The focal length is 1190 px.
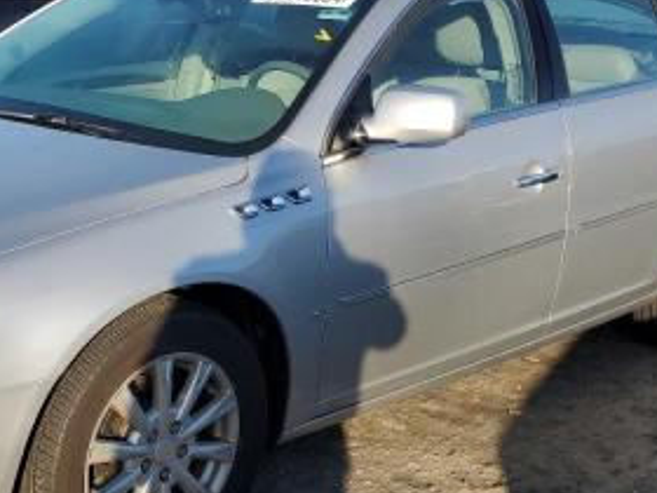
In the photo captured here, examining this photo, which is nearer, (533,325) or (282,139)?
(282,139)

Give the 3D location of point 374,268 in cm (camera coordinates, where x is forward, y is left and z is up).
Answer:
(348, -13, -7)

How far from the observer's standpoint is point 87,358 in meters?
2.77

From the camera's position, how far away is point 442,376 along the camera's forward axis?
12.9ft

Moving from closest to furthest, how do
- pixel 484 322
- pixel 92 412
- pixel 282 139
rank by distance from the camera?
pixel 92 412 → pixel 282 139 → pixel 484 322

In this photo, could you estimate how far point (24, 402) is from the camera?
265cm

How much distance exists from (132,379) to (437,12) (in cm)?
166

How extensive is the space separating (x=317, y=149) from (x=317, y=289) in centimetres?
40

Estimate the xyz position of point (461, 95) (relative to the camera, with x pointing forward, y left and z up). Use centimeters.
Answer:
(363, -38, 45)

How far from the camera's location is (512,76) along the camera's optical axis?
410cm

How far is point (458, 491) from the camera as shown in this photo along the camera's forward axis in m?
3.87

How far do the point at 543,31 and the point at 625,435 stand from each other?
4.82 ft

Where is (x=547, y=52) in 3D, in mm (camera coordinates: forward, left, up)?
(4225, -737, 658)

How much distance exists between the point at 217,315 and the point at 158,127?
2.17 feet

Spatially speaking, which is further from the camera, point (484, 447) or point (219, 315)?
point (484, 447)

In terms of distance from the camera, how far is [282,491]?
3.73m

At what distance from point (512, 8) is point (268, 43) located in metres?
0.92

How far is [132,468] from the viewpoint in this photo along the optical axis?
9.79ft

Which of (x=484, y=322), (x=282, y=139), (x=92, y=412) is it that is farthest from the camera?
(x=484, y=322)

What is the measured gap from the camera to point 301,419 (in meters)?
3.46

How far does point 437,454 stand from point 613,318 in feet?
3.43

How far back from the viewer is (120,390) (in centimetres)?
287
